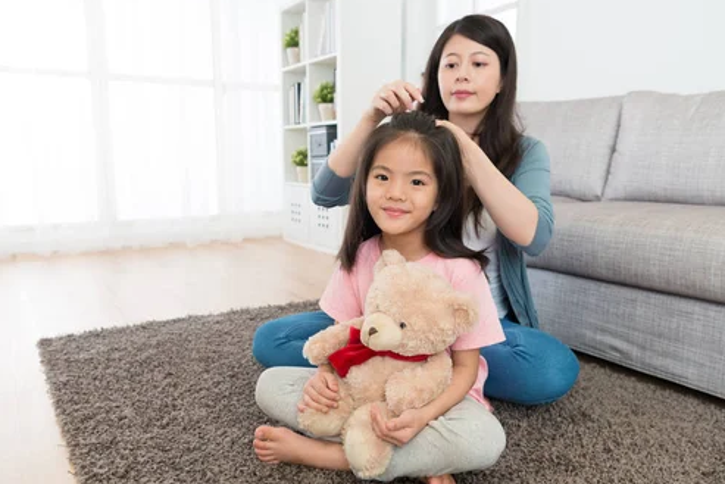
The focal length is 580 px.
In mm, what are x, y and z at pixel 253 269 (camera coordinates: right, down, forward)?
(-542, 140, 2891)

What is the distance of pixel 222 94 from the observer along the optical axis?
3776mm

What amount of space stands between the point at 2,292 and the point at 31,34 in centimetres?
161

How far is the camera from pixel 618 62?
2.69 metres

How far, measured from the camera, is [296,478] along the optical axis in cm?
97

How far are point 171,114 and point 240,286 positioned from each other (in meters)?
1.62

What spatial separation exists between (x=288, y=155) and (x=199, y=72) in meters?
0.77

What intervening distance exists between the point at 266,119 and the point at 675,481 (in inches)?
133

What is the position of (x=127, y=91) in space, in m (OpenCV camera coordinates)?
(-1.42, -0.90, 3.50)

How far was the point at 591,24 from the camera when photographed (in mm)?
2802

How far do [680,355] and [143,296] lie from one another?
188cm

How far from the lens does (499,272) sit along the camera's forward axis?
1.30 m

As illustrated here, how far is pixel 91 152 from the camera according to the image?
3.41 metres

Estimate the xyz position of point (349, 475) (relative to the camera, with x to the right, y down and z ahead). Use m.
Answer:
(-0.02, 0.40, 0.99)

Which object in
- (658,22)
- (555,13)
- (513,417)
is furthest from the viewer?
(555,13)

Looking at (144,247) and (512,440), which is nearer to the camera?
(512,440)

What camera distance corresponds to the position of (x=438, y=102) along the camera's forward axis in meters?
1.32

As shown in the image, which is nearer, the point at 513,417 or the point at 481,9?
the point at 513,417

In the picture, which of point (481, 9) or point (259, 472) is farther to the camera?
point (481, 9)

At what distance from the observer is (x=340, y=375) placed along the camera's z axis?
946 millimetres

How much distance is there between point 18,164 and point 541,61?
288 cm

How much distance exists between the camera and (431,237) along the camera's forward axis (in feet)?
3.38

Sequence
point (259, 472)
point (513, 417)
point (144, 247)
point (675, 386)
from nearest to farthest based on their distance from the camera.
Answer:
point (259, 472) < point (513, 417) < point (675, 386) < point (144, 247)
